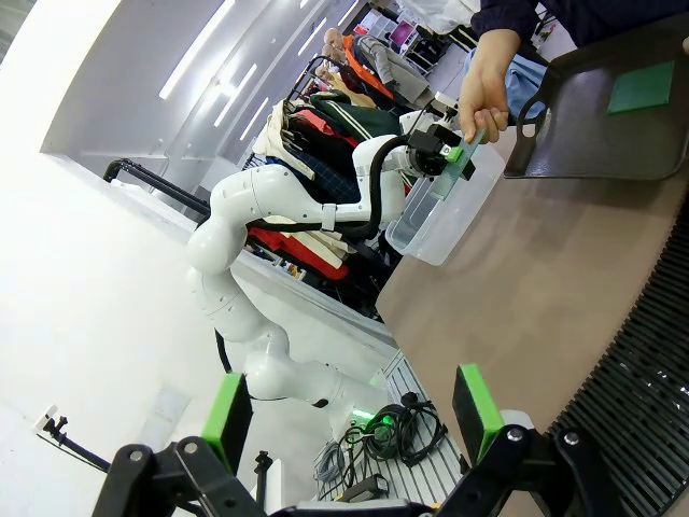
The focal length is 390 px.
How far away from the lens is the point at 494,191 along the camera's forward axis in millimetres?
812

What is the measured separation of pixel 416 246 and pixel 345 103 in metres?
1.339

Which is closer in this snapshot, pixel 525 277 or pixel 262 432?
pixel 525 277

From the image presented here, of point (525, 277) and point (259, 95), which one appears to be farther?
point (259, 95)

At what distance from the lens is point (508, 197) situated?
2.446 feet

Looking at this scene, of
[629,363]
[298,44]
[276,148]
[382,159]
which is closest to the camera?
[629,363]

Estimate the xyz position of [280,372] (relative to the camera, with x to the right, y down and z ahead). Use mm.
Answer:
(-155, 251, 903)

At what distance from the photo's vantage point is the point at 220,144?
5.921 meters

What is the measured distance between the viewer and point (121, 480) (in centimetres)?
8.3

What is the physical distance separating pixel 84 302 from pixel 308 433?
1458 mm

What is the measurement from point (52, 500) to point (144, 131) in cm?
302.1

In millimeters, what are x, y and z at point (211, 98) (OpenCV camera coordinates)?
(-1587, -2003, 4138)

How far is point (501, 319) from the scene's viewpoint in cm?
58.7

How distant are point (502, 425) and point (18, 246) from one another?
98.87 inches

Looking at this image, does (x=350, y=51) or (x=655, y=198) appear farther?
(x=350, y=51)

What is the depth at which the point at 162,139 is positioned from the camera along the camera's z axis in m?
3.511

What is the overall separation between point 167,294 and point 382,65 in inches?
95.85

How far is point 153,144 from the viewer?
3.348m

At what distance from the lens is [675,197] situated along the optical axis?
1.168ft

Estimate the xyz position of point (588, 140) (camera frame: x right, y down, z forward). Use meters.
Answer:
(0.405, -0.211, 0.535)

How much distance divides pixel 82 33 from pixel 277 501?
2.348 metres

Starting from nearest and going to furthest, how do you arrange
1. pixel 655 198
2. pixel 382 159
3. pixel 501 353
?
pixel 655 198, pixel 501 353, pixel 382 159

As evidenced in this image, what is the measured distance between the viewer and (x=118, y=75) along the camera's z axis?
1981mm
